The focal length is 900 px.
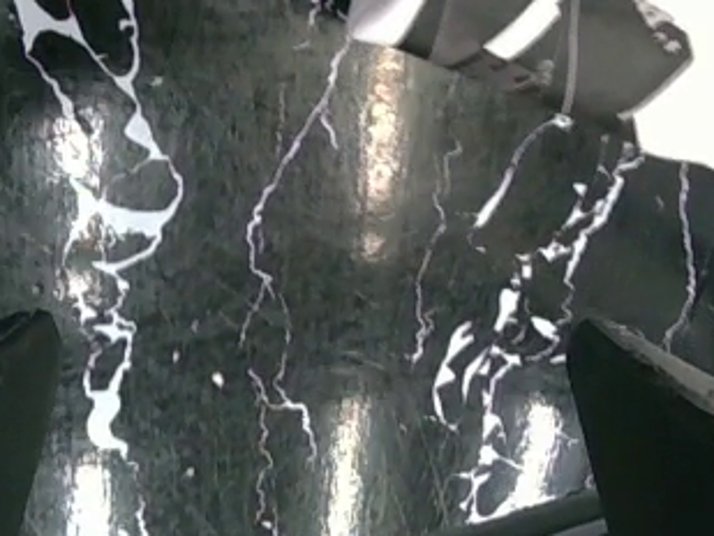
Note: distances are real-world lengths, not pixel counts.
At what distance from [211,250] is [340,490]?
10.0 centimetres

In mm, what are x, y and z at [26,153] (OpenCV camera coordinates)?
(-70, -24, 188)

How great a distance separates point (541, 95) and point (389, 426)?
0.114 metres

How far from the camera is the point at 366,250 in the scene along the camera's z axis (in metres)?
0.244

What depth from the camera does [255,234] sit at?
22.5 centimetres

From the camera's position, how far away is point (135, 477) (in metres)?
0.241

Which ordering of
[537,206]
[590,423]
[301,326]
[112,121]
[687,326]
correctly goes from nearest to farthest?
[590,423] < [112,121] < [301,326] < [537,206] < [687,326]

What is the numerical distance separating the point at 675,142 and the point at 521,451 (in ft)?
0.413

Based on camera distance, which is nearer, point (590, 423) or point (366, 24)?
point (590, 423)

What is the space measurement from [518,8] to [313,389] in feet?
0.390

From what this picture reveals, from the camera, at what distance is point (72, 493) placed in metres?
0.234

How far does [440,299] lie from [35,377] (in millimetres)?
147

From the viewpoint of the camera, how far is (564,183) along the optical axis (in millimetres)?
268

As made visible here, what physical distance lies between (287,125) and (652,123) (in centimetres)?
9.4

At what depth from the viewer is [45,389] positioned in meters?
0.140

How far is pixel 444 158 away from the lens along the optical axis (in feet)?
0.794

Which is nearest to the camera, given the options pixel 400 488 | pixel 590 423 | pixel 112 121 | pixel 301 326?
pixel 590 423

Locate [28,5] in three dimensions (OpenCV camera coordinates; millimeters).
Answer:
(-66, -53, 175)

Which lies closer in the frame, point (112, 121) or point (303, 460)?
point (112, 121)

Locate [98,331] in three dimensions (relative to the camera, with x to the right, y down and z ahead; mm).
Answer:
(-62, 15, 216)

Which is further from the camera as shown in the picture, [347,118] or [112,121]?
[347,118]

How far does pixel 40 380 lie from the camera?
0.139m

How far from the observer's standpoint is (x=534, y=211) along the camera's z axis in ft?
0.876
